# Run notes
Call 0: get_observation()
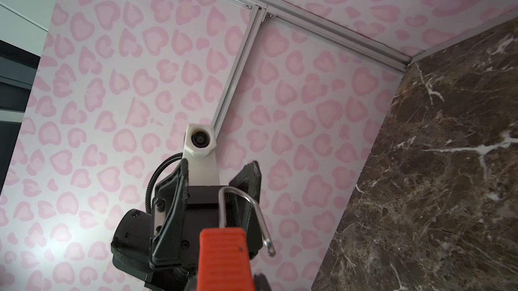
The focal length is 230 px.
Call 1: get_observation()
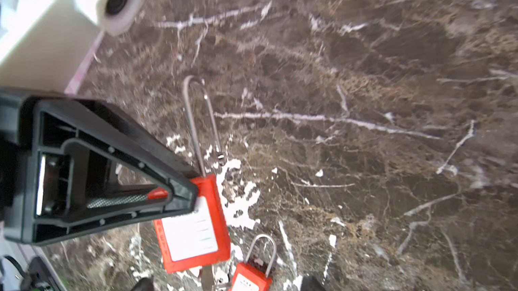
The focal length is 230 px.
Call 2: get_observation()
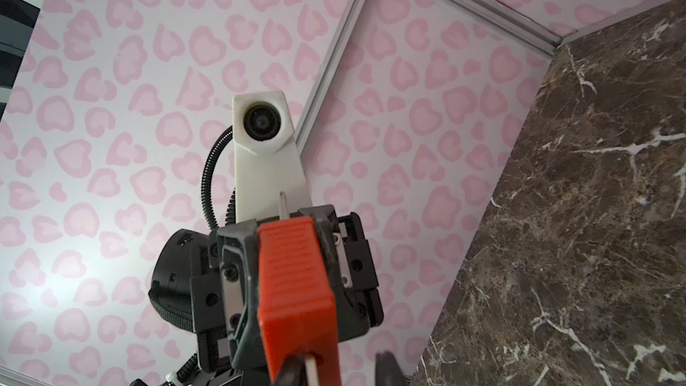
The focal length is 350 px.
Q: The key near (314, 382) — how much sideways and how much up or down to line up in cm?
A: 0.5 cm to the left, 0.2 cm down.
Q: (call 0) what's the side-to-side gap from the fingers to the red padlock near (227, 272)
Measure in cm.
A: 0.2 cm to the right.
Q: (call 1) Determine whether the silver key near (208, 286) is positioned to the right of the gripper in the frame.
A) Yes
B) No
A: B) No
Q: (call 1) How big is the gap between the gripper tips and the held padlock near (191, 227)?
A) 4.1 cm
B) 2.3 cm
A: A) 4.1 cm
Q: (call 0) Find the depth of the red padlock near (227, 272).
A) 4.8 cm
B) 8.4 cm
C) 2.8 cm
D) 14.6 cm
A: B) 8.4 cm
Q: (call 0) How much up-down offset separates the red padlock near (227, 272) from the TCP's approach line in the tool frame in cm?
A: 1.5 cm up.
